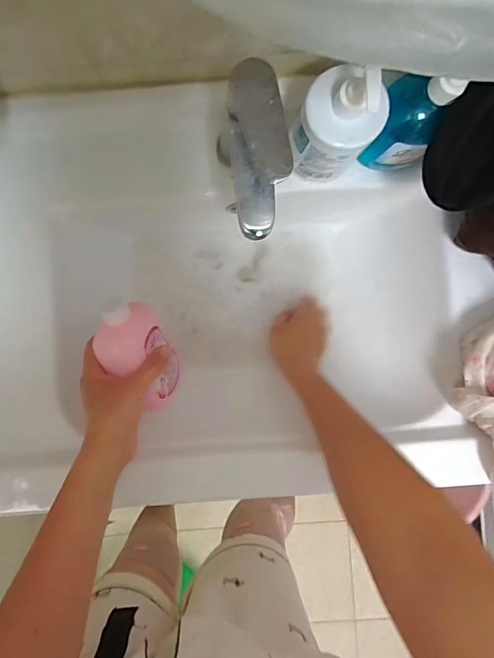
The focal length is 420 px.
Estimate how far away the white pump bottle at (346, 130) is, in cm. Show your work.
Edge pixels: (362, 66), (318, 181)
Actual span ≈ 12.4 cm
Span in the image = √((362 − 318)² + (181 − 66)²) = 123 px
Distance from the camera = focal length × actual span ÷ span in the image = 420 × 12.4 ÷ 123 = 42.3 cm
